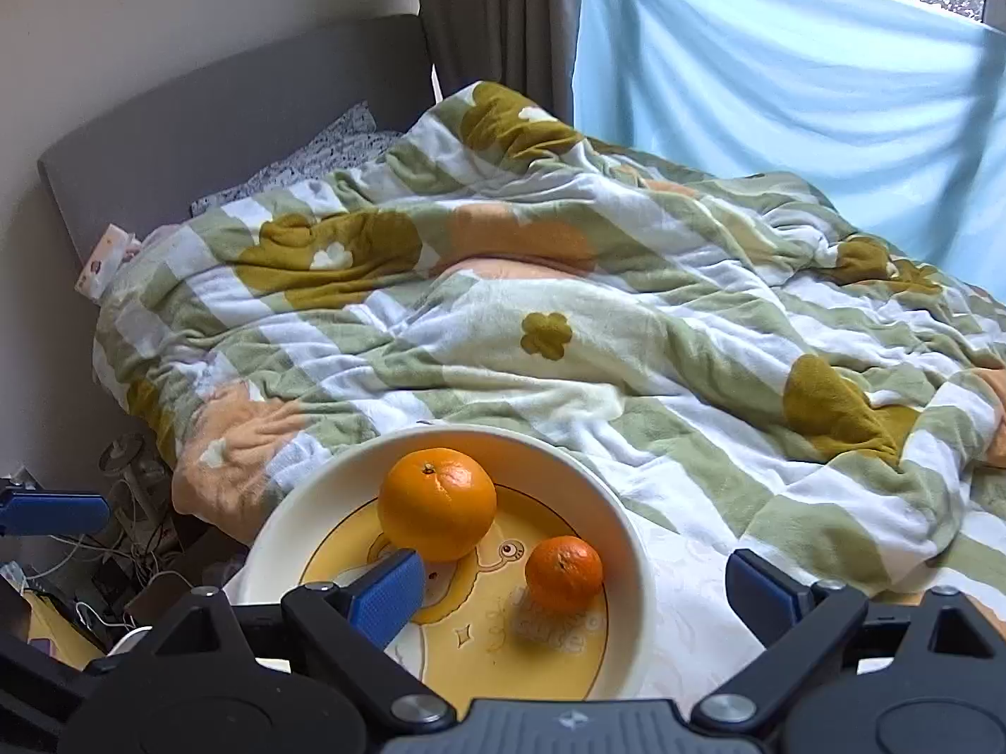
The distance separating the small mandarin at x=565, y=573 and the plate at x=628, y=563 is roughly 0.029 m.
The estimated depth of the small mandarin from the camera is 0.228 m.
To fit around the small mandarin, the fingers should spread 0.036 m.
